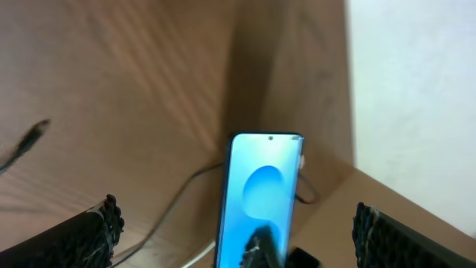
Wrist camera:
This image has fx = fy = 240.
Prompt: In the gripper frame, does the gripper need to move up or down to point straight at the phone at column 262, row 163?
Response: In the gripper frame, the vertical direction toward the phone at column 262, row 163 is down.

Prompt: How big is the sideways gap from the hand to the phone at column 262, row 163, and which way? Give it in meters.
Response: Compared with the fingertips, the phone at column 262, row 163 sits off to the side by 0.018 meters right.

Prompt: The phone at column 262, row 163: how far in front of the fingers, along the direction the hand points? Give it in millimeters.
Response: The fingertips would draw even with the phone at column 262, row 163 after a forward move of 90 millimeters.

